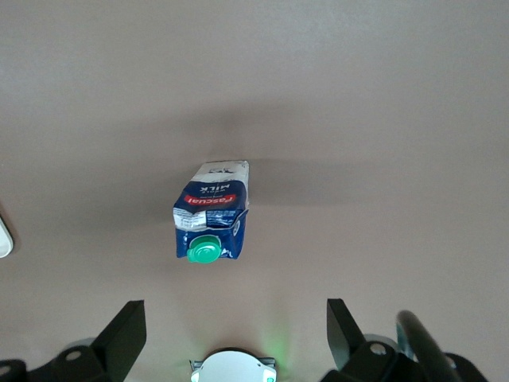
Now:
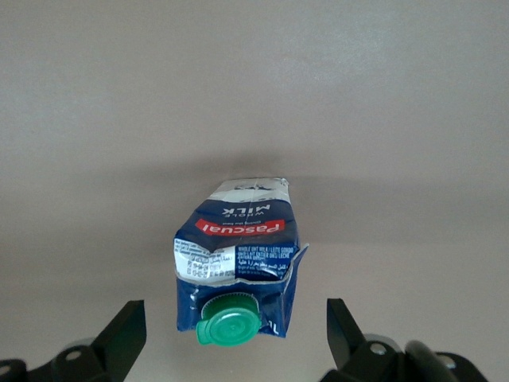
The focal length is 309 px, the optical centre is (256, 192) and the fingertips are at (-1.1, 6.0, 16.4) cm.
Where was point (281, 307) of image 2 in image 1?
[233, 242]
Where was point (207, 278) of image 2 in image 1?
[191, 228]
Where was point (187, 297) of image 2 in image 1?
[181, 238]
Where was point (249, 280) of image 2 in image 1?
[213, 228]
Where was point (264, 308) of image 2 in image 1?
[223, 242]
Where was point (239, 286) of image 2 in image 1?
[208, 231]
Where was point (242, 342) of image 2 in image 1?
[212, 261]
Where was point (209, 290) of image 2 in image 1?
[193, 233]
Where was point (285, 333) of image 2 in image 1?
[237, 257]
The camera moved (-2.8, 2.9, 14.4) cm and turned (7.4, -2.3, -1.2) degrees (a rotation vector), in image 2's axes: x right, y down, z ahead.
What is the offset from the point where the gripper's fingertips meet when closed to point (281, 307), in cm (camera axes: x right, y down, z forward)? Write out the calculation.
Match in image 1: (233, 242)
Lens distortion: small
Without the rotation = (233, 242) rotated by (-7.4, 2.3, 1.2) degrees = (243, 284)
Shift in x = 243 - 281 = -38 px
Pixels from centre = 243 - 256 = -13 px
Depth = (focal length * move right - pixels from centre * move ahead) / shift = (309 * (-2.8) - (-13) * 14.4) / (-38) = (-865.2 - (-187.2)) / (-38) = -678 / (-38) = 17.8 cm
Right of the camera = (x - centre x) * depth / focal length = (281 - 256) * 17.8 / 309 = 1.4 cm
Down from the camera = (y - centre y) * depth / focal length = (307 - 192) * 17.8 / 309 = 6.6 cm
Offset = (right, down, depth) - fingertips = (1.4, 6.6, 17.8) - (-1.1, 6.0, 16.4) = (2.5, 0.6, 1.4) cm
Between the fingers? maybe
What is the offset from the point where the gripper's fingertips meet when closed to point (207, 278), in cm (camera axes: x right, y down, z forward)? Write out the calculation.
Match in image 1: (191, 228)
Lens distortion: small, but the shift is too small to rely on once the turn is undone
Estimated depth: about 16.2 cm
Right of the camera = (x - centre x) * depth / focal length = (207 - 256) * 16.2 / 309 = -2.6 cm
Down from the camera = (y - centre y) * depth / focal length = (278 - 192) * 16.2 / 309 = 4.5 cm
Offset = (right, down, depth) - fingertips = (-2.6, 4.5, 16.2) - (-1.1, 6.0, 16.4) = (-1.5, -1.5, -0.2) cm
Between the fingers? maybe
